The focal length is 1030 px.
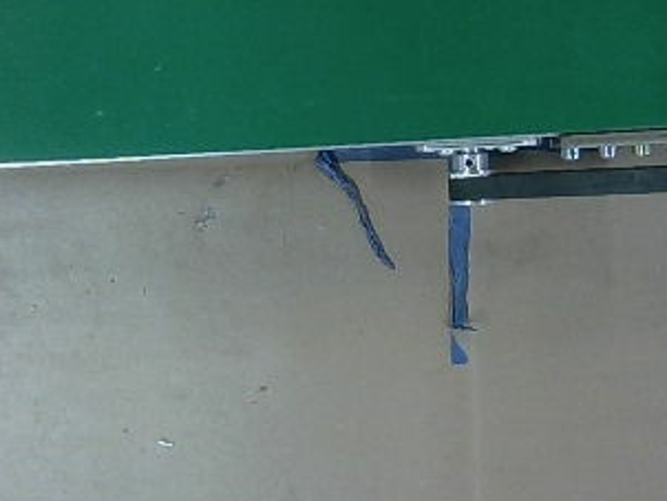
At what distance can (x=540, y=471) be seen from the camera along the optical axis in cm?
48.5

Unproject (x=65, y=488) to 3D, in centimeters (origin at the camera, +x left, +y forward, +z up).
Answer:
(12.6, 49.3, -11.2)

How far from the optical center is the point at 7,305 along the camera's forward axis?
1.589 ft

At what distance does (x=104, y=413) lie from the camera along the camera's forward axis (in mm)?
489

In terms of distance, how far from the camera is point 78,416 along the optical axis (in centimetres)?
48.9

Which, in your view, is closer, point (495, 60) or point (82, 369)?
point (495, 60)

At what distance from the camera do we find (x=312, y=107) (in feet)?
1.304

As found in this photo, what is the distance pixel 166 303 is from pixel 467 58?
0.606 feet

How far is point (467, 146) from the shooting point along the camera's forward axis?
1.323ft

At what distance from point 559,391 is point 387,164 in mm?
134

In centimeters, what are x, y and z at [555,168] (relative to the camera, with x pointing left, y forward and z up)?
(-8.9, 41.0, 3.3)

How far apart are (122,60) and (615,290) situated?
0.244 m

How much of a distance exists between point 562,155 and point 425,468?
16.9cm

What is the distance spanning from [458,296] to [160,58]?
176 mm

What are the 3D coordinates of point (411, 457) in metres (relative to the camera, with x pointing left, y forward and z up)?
(-0.037, 0.486, -0.098)

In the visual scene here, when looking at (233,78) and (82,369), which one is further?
(82,369)

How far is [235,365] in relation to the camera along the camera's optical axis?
19.07 inches

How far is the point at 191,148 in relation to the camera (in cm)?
39.9

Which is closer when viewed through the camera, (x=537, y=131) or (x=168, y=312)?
(x=537, y=131)

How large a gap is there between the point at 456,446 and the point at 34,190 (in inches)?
9.03

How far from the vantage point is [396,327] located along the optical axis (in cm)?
48.0
